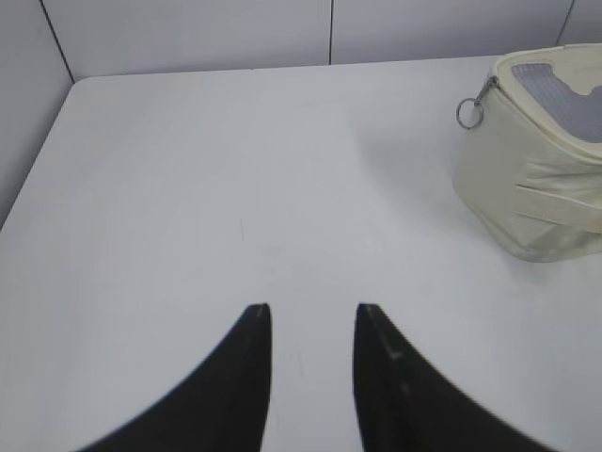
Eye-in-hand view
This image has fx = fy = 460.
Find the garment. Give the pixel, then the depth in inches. The camera can't see the garment from here.
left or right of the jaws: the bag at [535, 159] Right.
